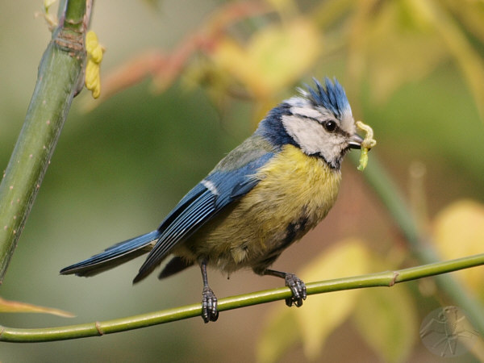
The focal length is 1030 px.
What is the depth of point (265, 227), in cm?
34.8
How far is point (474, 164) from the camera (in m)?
0.393
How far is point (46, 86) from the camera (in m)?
0.256
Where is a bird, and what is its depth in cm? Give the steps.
Position in the image: (252, 198)
Edges: (85, 276), (353, 118)
Size in the image = sqrt((353 - 85)**2 + (276 - 118)**2) = 311 px
Real size ~ 10.8 cm
Distance from the camera = focal length * real size / size in the image = 1030 * 10.8 / 311 = 35.8 cm
